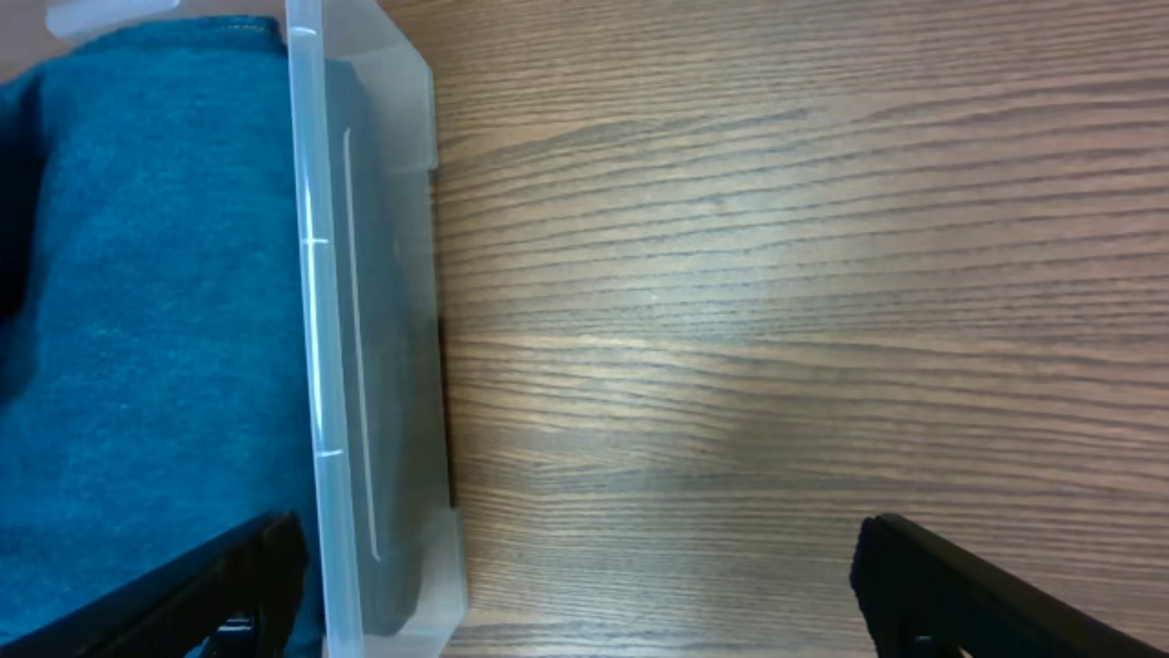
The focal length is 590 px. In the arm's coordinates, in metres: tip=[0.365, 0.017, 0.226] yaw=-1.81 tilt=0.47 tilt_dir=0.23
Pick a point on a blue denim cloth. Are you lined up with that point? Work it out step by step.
Blue denim cloth: pixel (156, 439)
Spot straight below the gripper: (676, 384)
Error right in the picture ~ -0.204 m
Error up in the picture ~ -0.016 m
Picture right, in the arm's axes = (cos(yaw), sin(yaw)) = (cos(-1.81), sin(-1.81)) = (-0.237, -0.972)
Picture up, in the arm's axes = (-sin(yaw), cos(yaw)) = (0.972, -0.237)
Move = error right * picture right + error up * picture up = -0.204 * (-0.237, -0.972) + (-0.016) * (0.972, -0.237) = (0.033, 0.202) m
New position = tip + move = (0.365, 0.017) + (0.033, 0.202) = (0.398, 0.219) m
Length of the move = sqrt(0.033**2 + 0.202**2) = 0.205 m
Lined up (within 0.02 m)? 0.205 >= 0.02, so no
